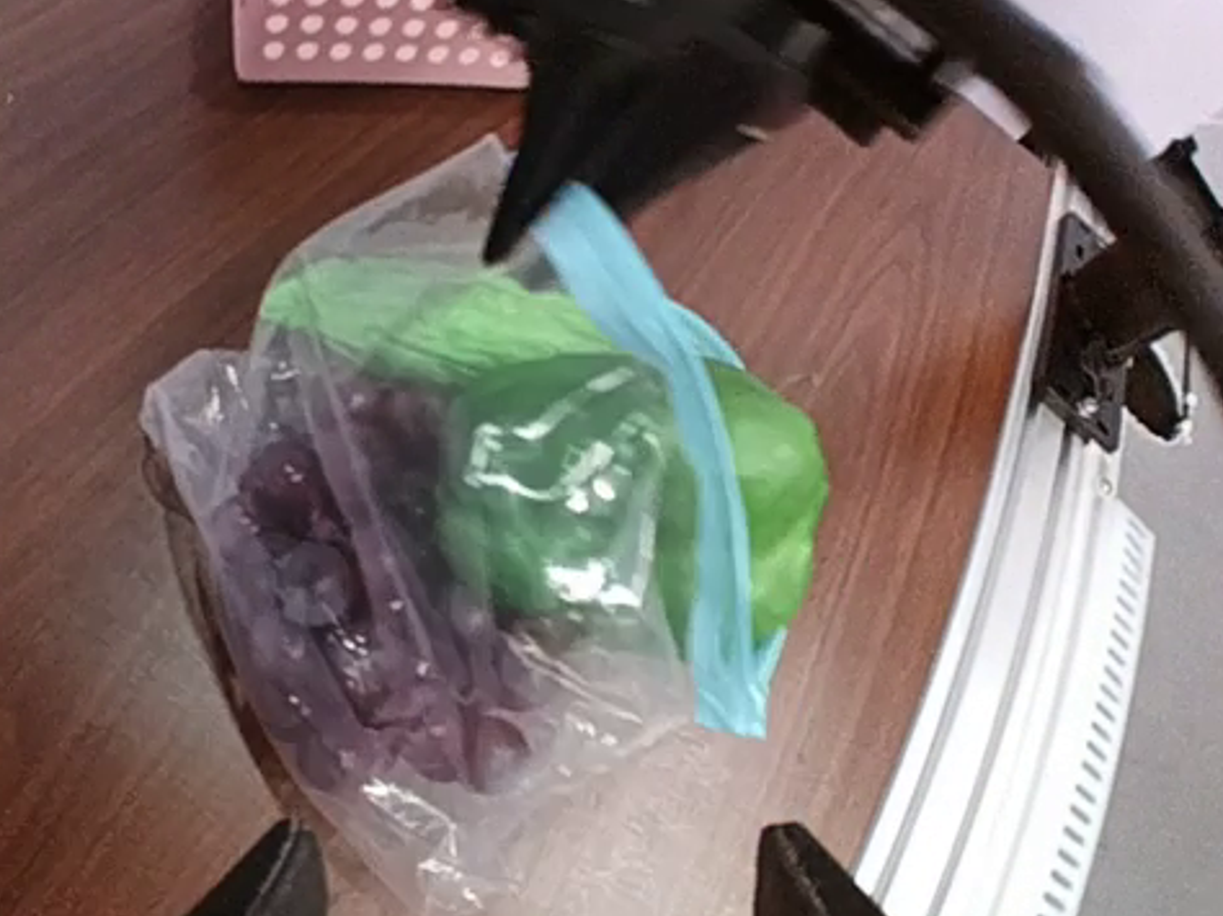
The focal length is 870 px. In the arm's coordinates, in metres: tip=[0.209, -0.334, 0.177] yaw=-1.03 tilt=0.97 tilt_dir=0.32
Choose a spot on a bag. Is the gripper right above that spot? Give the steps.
Bag: at (504, 509)
Where the gripper would land: (380, 858)
Gap right in the picture ≈ 0.012 m
Gap up in the picture ≈ 0.074 m
Picture right, in the arm's axes = (cos(yaw), sin(yaw)) = (cos(-1.03), sin(-1.03)) = (0.515, -0.857)
Picture up, in the arm's axes = (-sin(yaw), cos(yaw)) = (0.857, 0.515)
Move = gap right × picture right + gap up × picture up = 0.012 × (0.515, -0.857) + 0.074 × (0.857, 0.515) = (0.070, 0.028) m
Goal = tip + move = (0.209, -0.334) + (0.070, 0.028) = (0.279, -0.306) m
Distance to move = √(0.070² + 0.028²) = 0.075 m
Lined up (within 0.02 m)? 0.075 ≥ 0.02, so no
